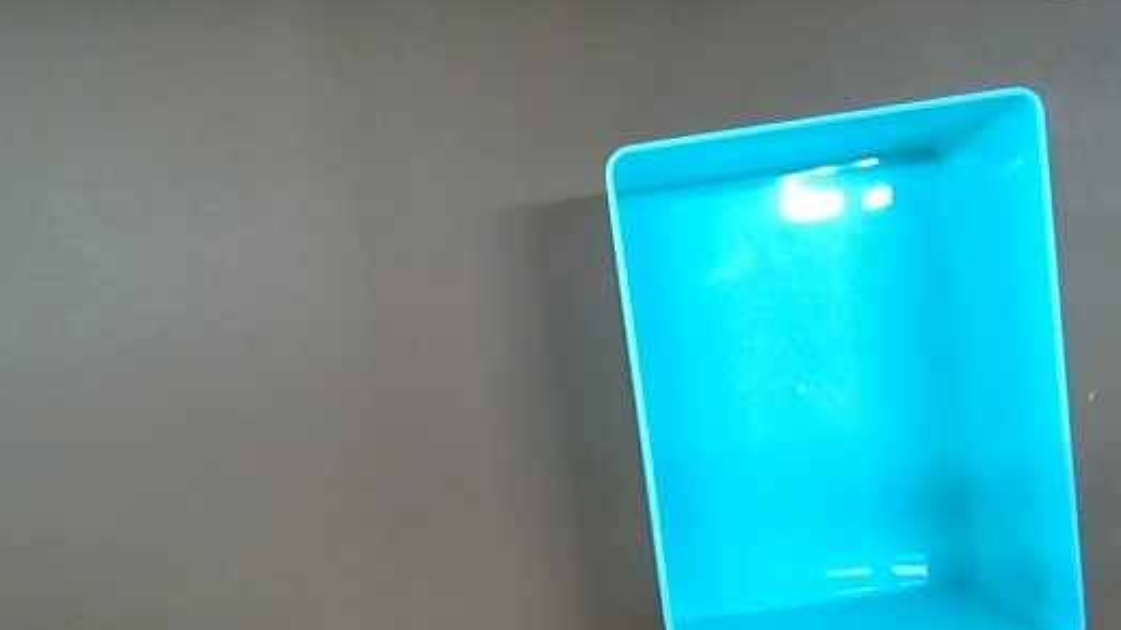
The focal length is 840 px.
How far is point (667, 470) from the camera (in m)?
0.574
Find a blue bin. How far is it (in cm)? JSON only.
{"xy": [840, 278], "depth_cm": 55.9}
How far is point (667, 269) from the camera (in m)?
0.561
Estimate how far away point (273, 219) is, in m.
0.565
